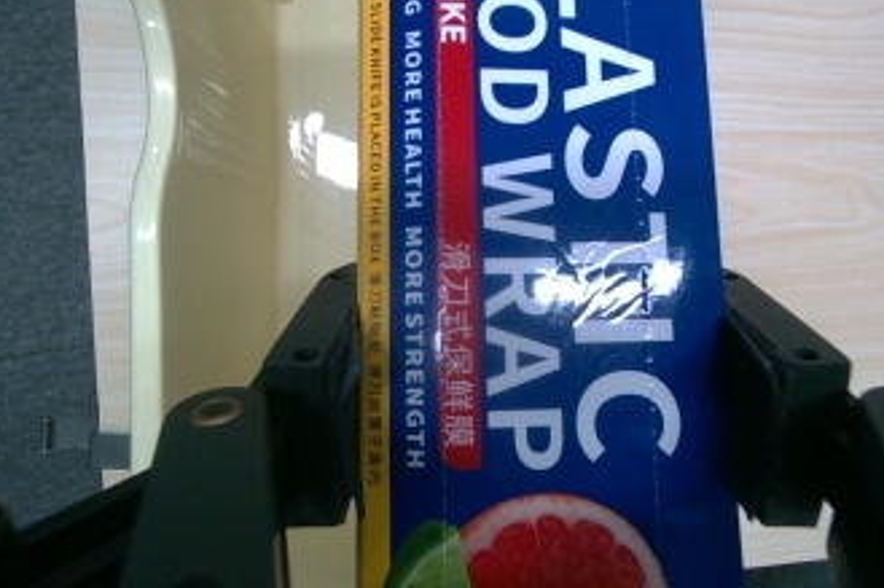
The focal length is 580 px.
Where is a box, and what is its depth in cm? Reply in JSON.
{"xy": [544, 277], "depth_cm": 8.8}
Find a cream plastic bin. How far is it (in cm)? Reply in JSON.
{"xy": [243, 213], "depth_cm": 27.5}
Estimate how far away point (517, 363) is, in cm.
8.6
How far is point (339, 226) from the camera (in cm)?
34.0
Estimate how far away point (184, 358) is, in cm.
20.6
